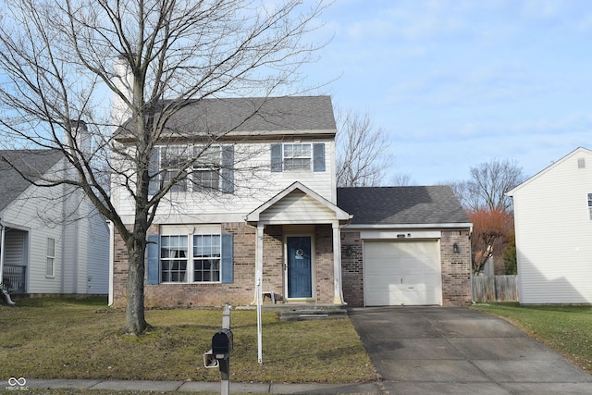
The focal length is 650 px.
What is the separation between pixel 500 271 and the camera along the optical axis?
42125 millimetres

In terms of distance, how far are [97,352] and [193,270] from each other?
7827mm

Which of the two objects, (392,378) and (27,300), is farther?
(27,300)

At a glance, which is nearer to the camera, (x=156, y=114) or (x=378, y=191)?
(x=156, y=114)

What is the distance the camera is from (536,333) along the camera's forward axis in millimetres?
14469

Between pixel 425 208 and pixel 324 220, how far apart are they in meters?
4.69

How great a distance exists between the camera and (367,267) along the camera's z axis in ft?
68.7

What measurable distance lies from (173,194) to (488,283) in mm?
18384

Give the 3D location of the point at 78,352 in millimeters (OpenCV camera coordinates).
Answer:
(-4144, 2956, 12336)

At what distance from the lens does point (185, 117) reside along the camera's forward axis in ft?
60.6

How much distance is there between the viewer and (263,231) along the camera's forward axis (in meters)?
19.1

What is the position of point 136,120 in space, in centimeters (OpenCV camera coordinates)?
(-341, -164, 1384)

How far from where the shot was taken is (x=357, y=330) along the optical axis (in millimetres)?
15062

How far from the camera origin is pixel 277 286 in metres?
19.9

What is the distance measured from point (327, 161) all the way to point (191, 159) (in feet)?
25.8

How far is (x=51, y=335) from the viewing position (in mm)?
14008

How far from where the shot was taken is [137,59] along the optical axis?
13703 mm

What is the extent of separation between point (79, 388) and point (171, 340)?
2977 millimetres

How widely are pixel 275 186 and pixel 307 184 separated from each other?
1.00 m

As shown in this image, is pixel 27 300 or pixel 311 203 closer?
pixel 311 203

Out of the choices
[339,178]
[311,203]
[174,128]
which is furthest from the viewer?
[339,178]

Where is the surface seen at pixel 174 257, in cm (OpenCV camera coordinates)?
(-379, 187, 2019)

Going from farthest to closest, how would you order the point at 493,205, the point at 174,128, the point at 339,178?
the point at 493,205 > the point at 339,178 > the point at 174,128
